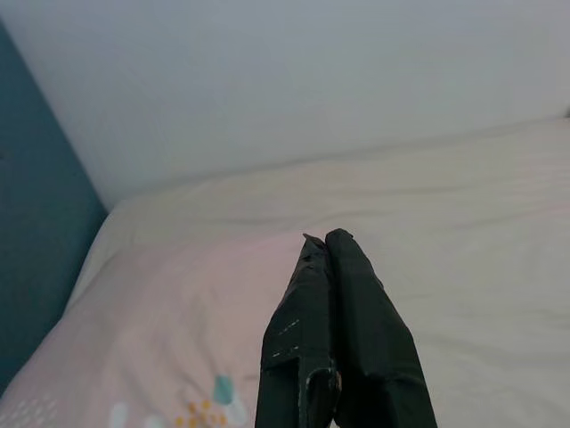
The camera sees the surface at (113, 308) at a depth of 43.2 centimetres.
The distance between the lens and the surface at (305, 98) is 83.0 centimetres.
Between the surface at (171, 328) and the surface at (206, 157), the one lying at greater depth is the surface at (206, 157).
